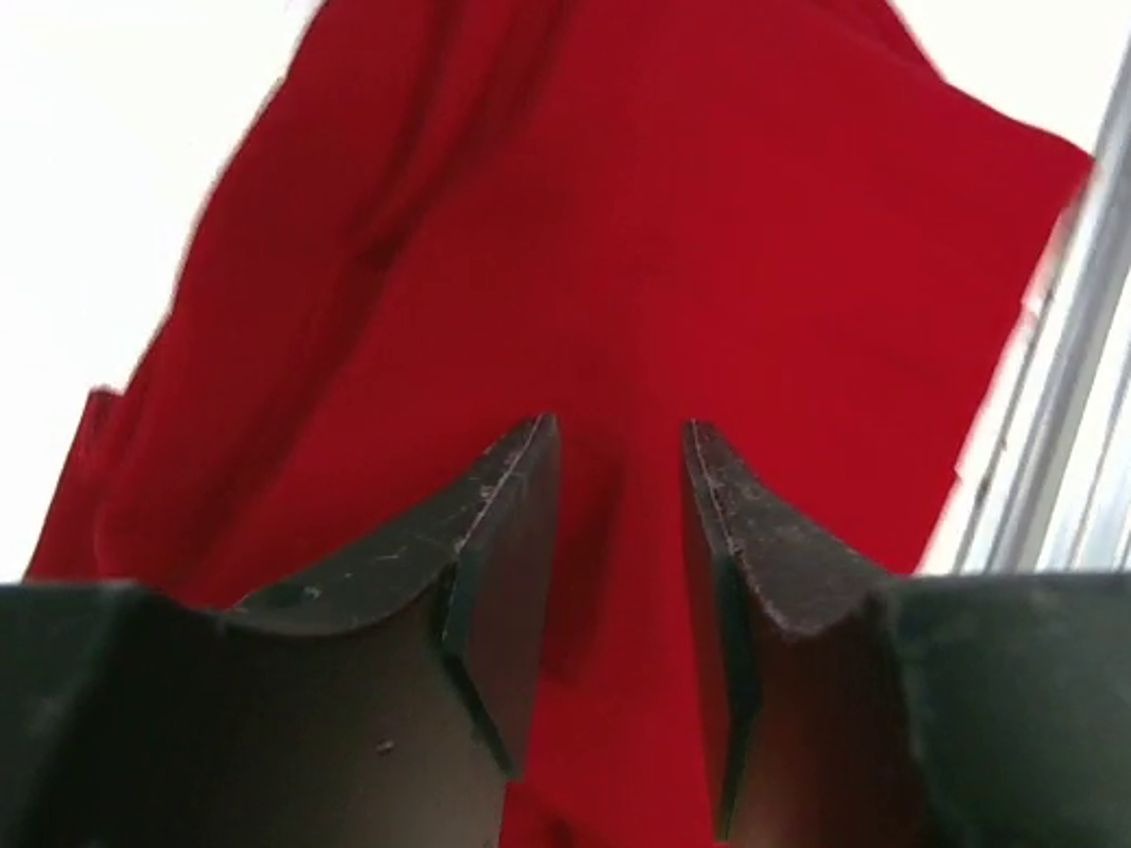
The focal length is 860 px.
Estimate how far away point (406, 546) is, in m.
0.09
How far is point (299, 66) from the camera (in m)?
0.17
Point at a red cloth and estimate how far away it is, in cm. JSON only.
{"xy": [606, 155], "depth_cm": 18.3}
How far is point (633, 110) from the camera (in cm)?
18.5
